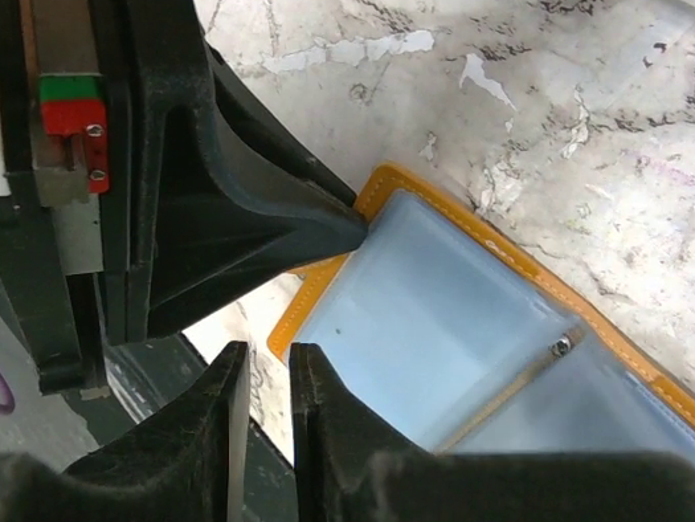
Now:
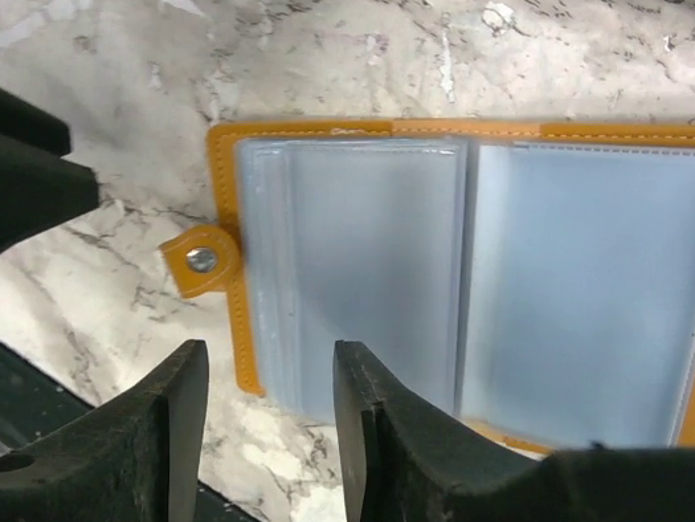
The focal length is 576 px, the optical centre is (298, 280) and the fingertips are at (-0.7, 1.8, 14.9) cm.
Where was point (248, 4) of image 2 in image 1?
[566, 105]
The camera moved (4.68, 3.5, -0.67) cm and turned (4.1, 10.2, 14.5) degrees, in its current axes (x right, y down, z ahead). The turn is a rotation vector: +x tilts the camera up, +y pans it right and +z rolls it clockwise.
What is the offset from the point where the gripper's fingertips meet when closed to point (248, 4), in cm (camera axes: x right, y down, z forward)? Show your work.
Match in image 1: (566, 105)
Lens distortion: small
Without the rotation = (566, 105) rotated by (-4.1, -10.2, -14.5) degrees = (404, 113)
Disparity in x = 404 - 248 = 156 px
Pixels from centre = 404 - 298 = 106 px
Depth = (focal length * move right - pixels from centre * move ahead) / disparity = (576 * 4.68 - 106 * (-0.67)) / 156 = (2695.68 - (-71.02)) / 156 = 2766.7 / 156 = 17.7 cm
Right of the camera = (x - centre x) * depth / focal length = (248 - 298) * 17.7 / 576 = -1.5 cm
Down from the camera = (y - centre y) * depth / focal length = (4 - 280) * 17.7 / 576 = -8.5 cm
Offset = (right, down, depth) - fingertips = (-1.5, -8.5, 17.7) - (-0.7, 1.8, 14.9) = (-0.8, -10.3, 2.8) cm
Between the fingers? no
